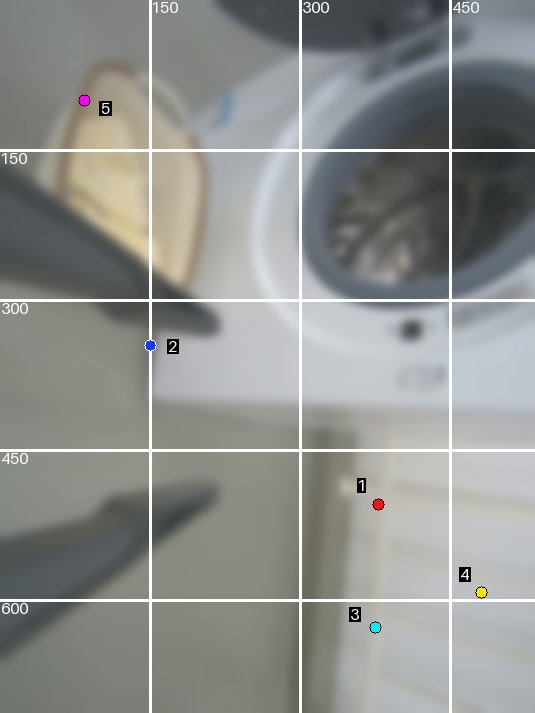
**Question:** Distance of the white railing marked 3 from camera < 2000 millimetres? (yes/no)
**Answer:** Yes

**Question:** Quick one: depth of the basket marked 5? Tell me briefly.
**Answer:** I'd say 442 millimetres.

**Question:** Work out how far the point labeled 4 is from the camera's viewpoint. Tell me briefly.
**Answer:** The depth is 989 millimetres.

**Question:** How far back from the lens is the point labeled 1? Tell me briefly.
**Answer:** Close to 1157 millimetres.

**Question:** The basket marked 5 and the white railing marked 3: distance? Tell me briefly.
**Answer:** I'd say 1396 millimetres.

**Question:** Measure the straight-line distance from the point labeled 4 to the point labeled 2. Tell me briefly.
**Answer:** Somewhere around 1142 millimetres.

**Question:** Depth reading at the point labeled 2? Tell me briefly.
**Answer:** Close to 670 millimetres.

